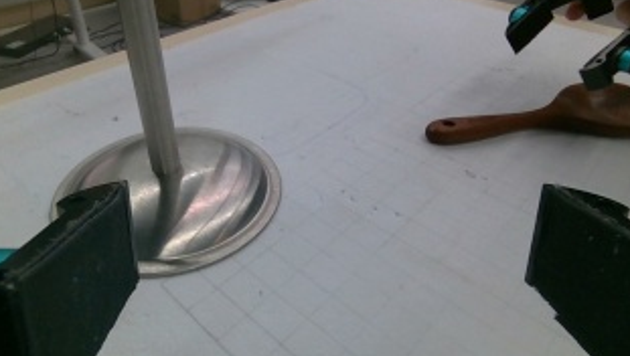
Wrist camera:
I need to know: is the spot at pixel (296, 201) over 20 cm from the camera? Write 1 for yes and 0 for no.
Answer: 1
Which has the larger depth value, the spot at pixel (487, 120) or the spot at pixel (39, 172)?
Answer: The spot at pixel (487, 120)
Estimate the distance between the camera and the spot at pixel (33, 55).
Answer: 185.3 cm
How far would I have to move to get from the spot at pixel (39, 172) to the spot at pixel (90, 156) in a straight line?
Answer: 3.5 cm
the depth at the spot at pixel (165, 296)?
Answer: 22.7 cm
What is the direct line distance between the spot at pixel (487, 120) and the spot at pixel (552, 33)?
Answer: 28.9 cm
